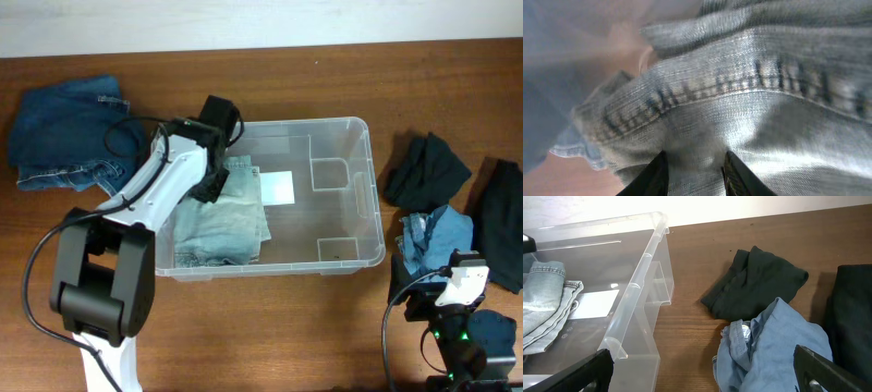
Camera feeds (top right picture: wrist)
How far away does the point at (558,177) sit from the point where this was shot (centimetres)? 25.2 centimetres.
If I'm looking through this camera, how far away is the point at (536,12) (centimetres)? 15.8 centimetres.
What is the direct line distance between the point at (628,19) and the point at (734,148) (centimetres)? 12.0 centimetres.
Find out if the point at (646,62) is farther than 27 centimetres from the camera No.
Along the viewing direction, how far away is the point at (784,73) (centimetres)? 10.4 centimetres.
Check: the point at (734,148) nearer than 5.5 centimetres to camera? No.
